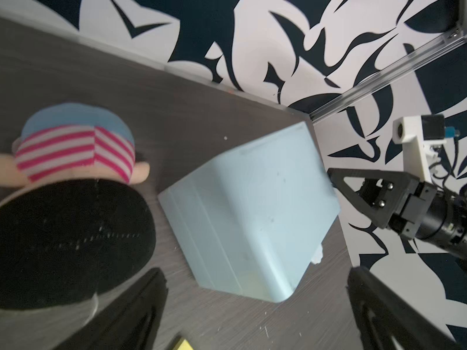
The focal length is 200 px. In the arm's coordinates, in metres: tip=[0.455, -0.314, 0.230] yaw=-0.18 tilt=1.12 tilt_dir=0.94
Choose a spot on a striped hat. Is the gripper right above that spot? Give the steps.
Striped hat: at (73, 151)
Going straight down, the gripper lands at: (133, 277)
Gap right in the image ≈ -0.090 m
Gap up in the image ≈ 0.092 m
Image right, in the arm's axes = (cos(yaw), sin(yaw)) = (cos(-0.18), sin(-0.18)) = (0.984, -0.179)
Image up, in the arm's axes = (-sin(yaw), cos(yaw)) = (0.179, 0.984)
Move = gap right × image right + gap up × image up = -0.090 × (0.984, -0.179) + 0.092 × (0.179, 0.984) = (-0.072, 0.107) m
Target = tip + move = (0.455, -0.314) + (-0.072, 0.107) = (0.383, -0.207) m
Distance to move = √((-0.072)² + 0.107²) = 0.129 m
Lined up (within 0.02 m)? 0.129 ≥ 0.02, so no
